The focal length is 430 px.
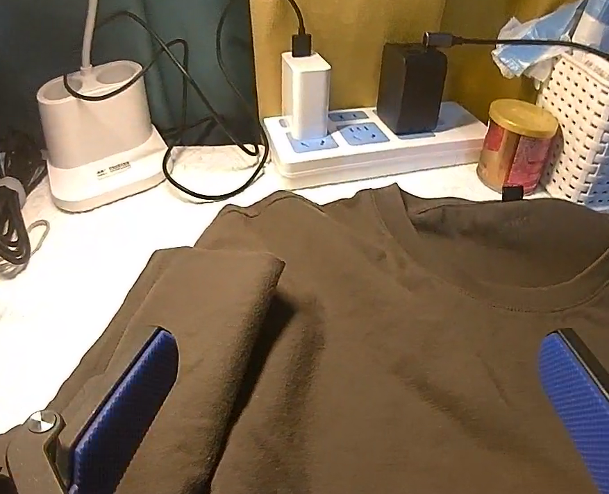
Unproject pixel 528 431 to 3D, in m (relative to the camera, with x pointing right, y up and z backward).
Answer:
(0.100, -0.089, -0.164)

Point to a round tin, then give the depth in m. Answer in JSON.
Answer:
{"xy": [517, 145], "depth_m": 0.271}

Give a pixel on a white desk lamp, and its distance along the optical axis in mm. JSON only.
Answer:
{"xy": [100, 132], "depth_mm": 288}

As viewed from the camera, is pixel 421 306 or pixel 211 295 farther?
pixel 421 306

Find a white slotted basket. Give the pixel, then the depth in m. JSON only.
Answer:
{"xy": [607, 132], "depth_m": 0.229}

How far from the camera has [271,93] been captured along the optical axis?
315mm

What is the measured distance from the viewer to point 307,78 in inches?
10.66

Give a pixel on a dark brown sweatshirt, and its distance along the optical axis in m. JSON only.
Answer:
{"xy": [398, 375], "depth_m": 0.190}

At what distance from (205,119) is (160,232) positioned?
0.126 metres

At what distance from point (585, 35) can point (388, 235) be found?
213 mm

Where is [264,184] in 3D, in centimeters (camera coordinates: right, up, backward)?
(-2.9, 4.4, -30.2)

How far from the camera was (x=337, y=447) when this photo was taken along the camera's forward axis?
6.57 inches

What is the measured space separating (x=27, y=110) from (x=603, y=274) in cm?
45.0

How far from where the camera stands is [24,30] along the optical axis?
0.798ft

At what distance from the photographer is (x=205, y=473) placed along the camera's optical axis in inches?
5.65

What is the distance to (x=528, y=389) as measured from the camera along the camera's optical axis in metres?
0.180

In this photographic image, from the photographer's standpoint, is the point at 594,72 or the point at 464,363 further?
the point at 594,72

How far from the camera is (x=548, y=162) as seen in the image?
296 millimetres

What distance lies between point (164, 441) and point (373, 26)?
29.4 centimetres

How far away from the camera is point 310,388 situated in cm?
18.6

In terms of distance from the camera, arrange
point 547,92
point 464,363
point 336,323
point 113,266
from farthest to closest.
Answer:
1. point 547,92
2. point 113,266
3. point 336,323
4. point 464,363
